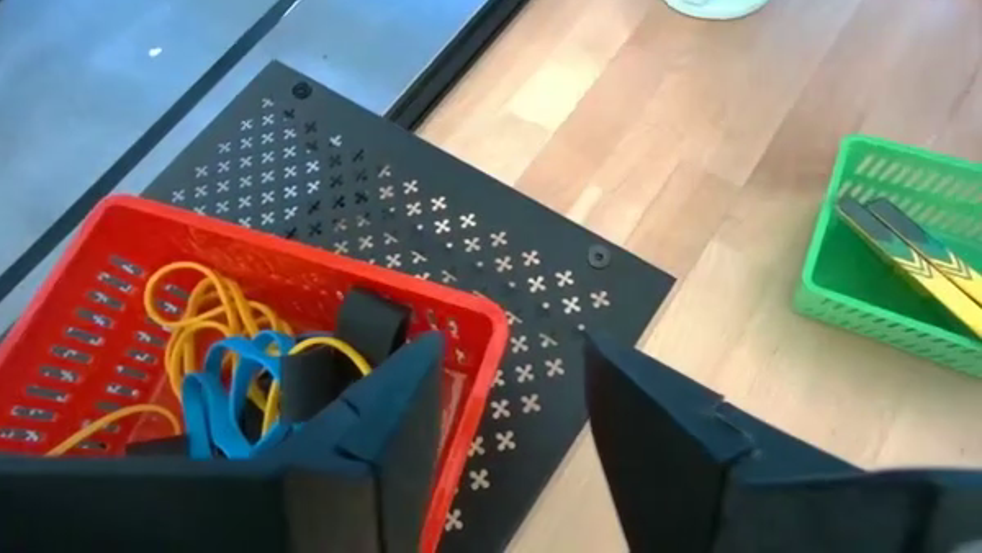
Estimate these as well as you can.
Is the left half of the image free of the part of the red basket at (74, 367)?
no

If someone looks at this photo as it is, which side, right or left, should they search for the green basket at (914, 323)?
right

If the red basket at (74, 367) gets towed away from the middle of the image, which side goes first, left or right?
left

